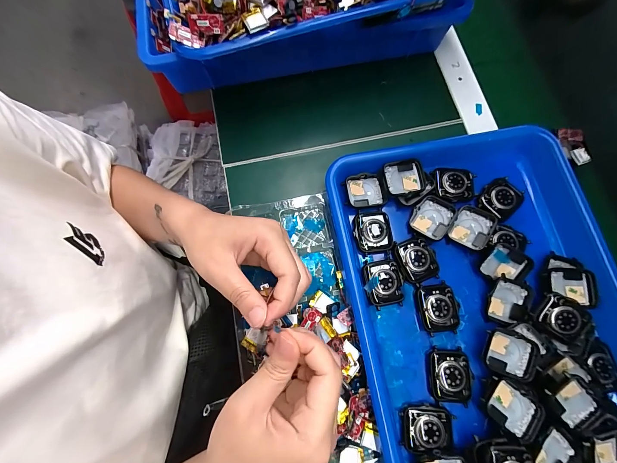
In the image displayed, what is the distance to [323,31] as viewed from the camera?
0.917 ft

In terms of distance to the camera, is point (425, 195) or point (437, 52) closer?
point (425, 195)

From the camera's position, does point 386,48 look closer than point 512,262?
No

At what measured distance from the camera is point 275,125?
17.17 inches

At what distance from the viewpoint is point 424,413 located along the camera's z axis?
9.53 inches

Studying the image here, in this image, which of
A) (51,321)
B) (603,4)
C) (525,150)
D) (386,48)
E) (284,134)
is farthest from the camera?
(603,4)

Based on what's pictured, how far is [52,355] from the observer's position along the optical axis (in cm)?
17.6

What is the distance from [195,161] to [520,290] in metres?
0.927

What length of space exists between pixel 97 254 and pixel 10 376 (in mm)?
87

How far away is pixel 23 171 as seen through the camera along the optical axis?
0.614 ft

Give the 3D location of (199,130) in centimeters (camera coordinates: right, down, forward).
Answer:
(-38.8, -36.1, 99.6)

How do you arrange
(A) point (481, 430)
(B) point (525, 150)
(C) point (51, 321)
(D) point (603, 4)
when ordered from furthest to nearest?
(D) point (603, 4), (B) point (525, 150), (A) point (481, 430), (C) point (51, 321)

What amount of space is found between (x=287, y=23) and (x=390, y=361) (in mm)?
327

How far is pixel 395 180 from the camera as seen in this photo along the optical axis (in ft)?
0.965

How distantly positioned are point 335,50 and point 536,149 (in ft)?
0.817

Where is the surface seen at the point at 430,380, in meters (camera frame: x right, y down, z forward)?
(0.110, 0.134, 0.250)

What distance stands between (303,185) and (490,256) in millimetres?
225

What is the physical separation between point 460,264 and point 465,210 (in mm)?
56

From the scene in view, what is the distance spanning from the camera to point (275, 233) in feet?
0.682

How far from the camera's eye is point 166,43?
1.129 ft

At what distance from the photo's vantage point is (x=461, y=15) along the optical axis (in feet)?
1.062

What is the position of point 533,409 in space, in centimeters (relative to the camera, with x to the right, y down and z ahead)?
(19.1, 15.1, 23.7)

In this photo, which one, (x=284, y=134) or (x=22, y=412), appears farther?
(x=284, y=134)
